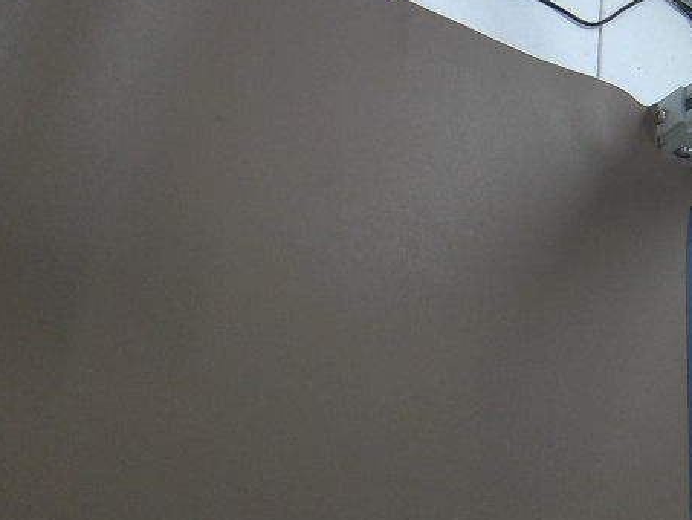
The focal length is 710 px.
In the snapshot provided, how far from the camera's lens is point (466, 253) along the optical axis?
0.353 meters

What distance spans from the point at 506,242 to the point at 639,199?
10.1 centimetres

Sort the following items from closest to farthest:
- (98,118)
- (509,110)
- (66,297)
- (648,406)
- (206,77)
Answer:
(66,297)
(98,118)
(206,77)
(648,406)
(509,110)

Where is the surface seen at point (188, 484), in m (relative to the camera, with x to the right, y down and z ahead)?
(-0.059, 0.085, 0.271)

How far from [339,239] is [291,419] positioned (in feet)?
0.283

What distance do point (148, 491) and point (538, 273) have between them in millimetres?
214

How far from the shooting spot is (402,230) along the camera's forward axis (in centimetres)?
34.4

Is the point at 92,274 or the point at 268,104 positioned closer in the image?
the point at 92,274

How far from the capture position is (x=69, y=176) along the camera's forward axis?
0.967 ft

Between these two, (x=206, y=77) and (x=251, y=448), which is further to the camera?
(x=206, y=77)

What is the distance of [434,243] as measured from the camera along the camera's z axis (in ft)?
1.142

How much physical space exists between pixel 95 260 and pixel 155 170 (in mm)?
48

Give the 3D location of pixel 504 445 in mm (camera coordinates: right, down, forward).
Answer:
(72, 85, 323)

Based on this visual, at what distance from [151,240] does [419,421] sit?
0.139 meters

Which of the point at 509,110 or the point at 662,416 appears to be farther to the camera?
the point at 509,110

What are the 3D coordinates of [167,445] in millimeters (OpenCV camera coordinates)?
(-68, 71, 273)

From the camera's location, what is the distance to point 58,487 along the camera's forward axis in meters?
0.255

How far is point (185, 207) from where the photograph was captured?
308mm

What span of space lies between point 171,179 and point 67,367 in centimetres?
9.0

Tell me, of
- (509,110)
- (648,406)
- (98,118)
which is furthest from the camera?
(509,110)

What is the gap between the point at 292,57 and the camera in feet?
1.166

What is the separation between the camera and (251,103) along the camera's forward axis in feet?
1.109

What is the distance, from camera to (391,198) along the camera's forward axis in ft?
1.143
